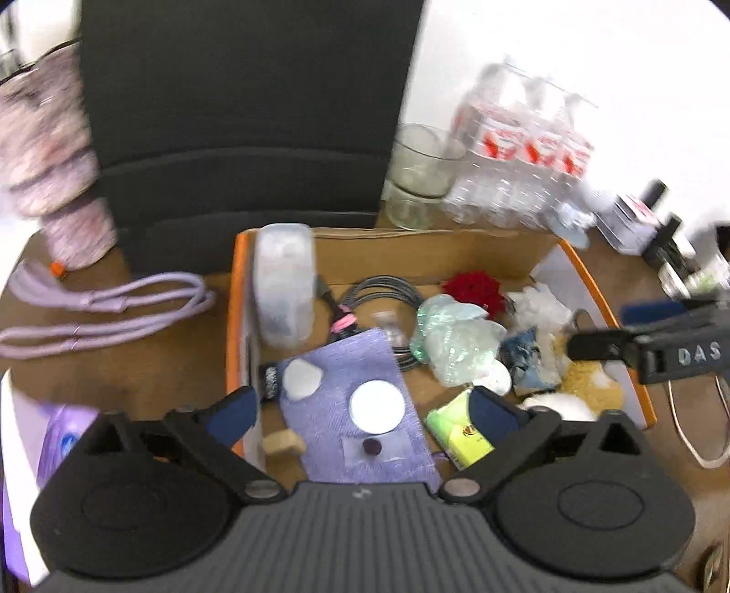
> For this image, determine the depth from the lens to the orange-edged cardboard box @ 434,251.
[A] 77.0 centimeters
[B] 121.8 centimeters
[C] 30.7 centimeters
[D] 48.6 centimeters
C
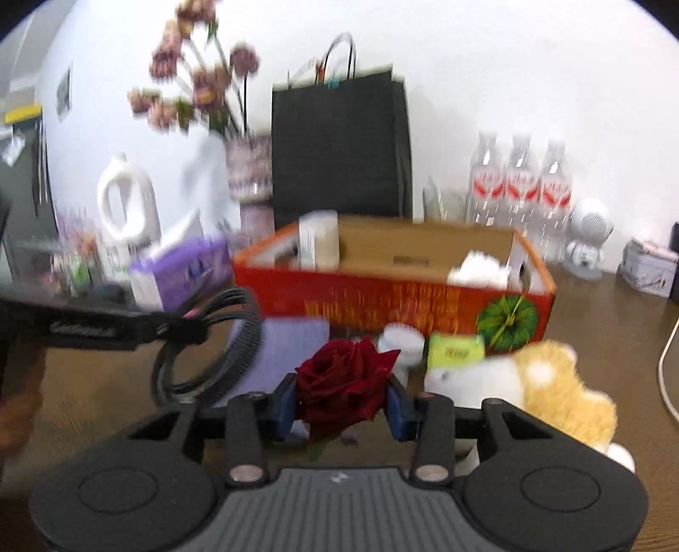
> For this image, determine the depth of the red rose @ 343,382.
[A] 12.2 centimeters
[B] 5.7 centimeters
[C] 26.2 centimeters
A
